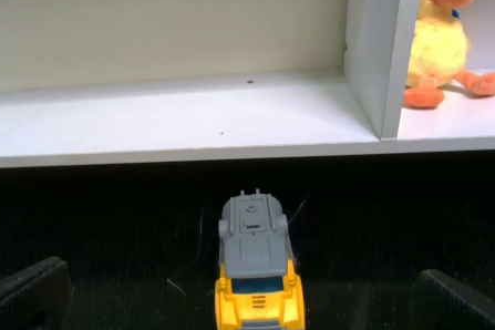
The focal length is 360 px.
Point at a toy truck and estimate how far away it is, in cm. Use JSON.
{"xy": [258, 285], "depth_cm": 22.5}
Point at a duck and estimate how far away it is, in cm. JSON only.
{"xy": [441, 41], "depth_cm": 32.0}
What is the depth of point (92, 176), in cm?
48.0
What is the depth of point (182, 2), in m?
0.423
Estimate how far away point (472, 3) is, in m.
0.369
